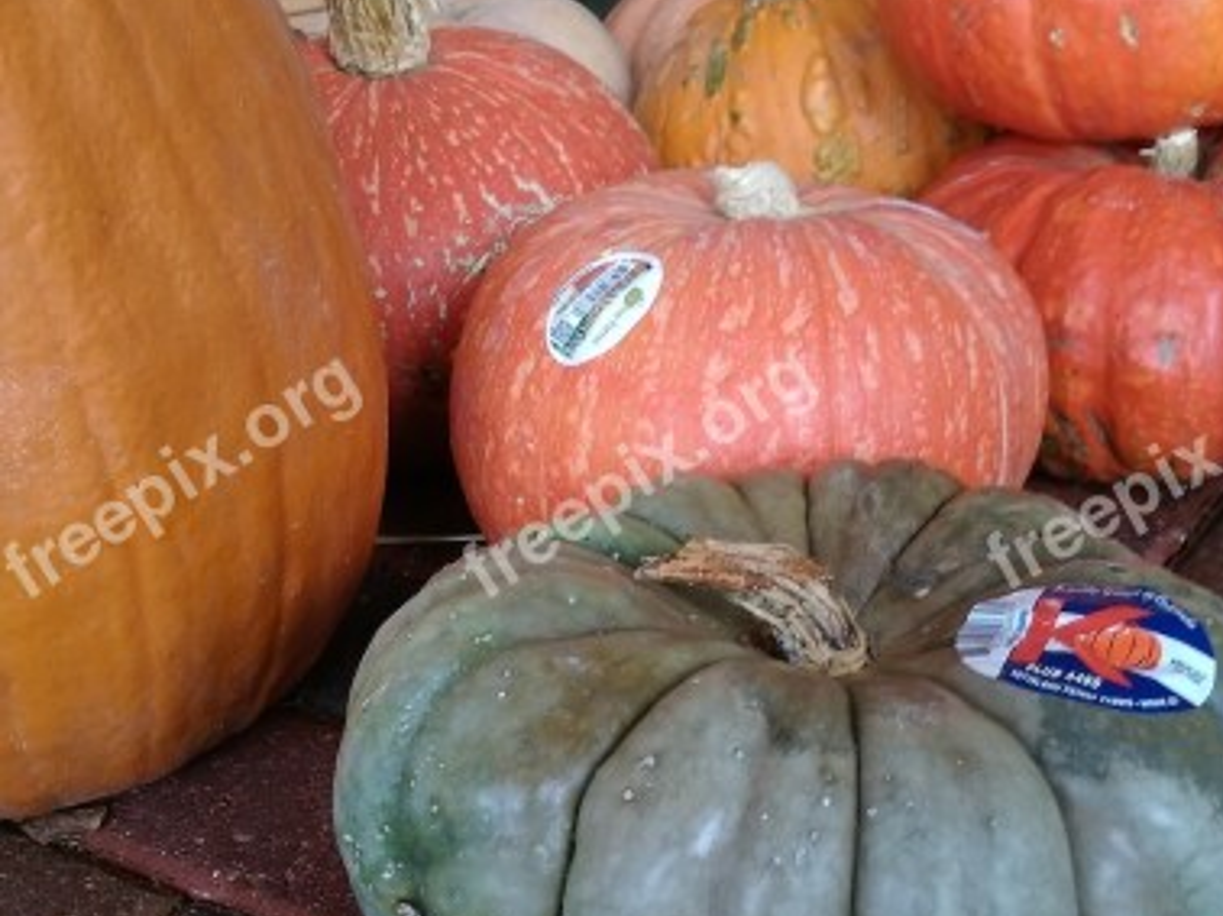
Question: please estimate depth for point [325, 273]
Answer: 98.4 cm from the camera.

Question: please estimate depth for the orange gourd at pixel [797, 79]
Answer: 133.3 cm from the camera.

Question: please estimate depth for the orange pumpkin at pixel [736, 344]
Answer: 101.1 cm from the camera.

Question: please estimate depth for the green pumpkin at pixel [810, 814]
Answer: 80.6 cm from the camera.

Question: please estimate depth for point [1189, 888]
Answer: 82.4 cm from the camera.

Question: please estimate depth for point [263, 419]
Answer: 96.7 cm from the camera.

